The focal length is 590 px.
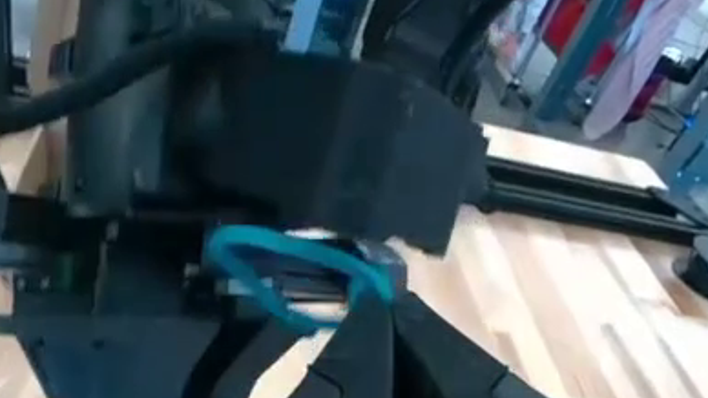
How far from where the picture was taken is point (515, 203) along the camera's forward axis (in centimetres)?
60.3

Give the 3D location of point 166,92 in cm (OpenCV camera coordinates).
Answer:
(-4.6, -2.6, 14.4)

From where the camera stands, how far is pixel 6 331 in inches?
5.42

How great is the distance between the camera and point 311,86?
0.420 feet

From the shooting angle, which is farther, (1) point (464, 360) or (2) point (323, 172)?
(2) point (323, 172)

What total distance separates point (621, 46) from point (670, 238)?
245.6 centimetres

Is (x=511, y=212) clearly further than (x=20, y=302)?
Yes

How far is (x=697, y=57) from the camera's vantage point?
368.1cm

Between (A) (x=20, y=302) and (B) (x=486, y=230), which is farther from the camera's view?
(B) (x=486, y=230)

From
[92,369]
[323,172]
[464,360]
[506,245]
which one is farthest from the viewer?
[506,245]

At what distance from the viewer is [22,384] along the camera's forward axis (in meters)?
0.303

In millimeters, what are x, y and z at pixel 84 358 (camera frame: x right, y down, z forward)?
(-68, 40, 146)

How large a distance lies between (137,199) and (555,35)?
113.71 inches

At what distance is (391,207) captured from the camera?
4.77 inches

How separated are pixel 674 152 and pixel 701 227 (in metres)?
0.730

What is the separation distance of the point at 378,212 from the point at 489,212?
1.613ft

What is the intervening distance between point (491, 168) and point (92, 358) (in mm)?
535

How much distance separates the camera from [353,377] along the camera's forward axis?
72mm

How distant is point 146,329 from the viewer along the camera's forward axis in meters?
0.135

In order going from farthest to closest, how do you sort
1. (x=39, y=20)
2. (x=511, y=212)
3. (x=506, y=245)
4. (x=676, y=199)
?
(x=676, y=199), (x=511, y=212), (x=506, y=245), (x=39, y=20)

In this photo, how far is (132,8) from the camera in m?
0.147

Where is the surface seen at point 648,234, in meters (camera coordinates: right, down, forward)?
(0.321, 0.040, 0.652)

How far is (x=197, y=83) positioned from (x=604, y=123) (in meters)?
3.140
